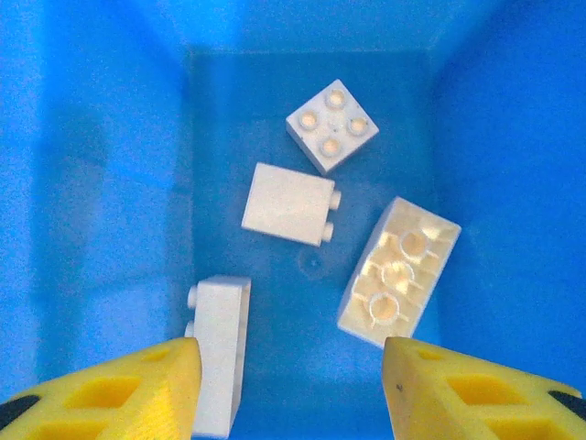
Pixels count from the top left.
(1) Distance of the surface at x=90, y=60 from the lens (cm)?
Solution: Looking through the camera, the surface at x=90, y=60 is about 10.5 centimetres away.
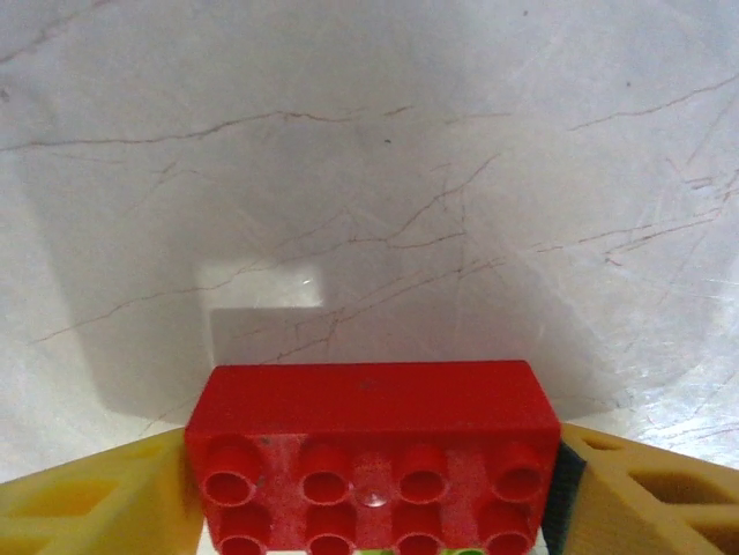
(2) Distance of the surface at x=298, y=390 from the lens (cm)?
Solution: Looking through the camera, the surface at x=298, y=390 is about 8.5 centimetres away.
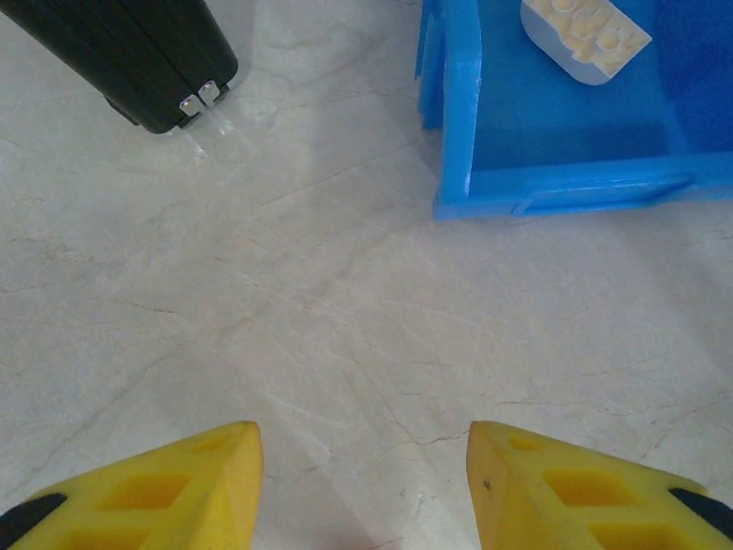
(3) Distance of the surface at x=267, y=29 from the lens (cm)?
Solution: Looking through the camera, the surface at x=267, y=29 is about 27.4 centimetres away.
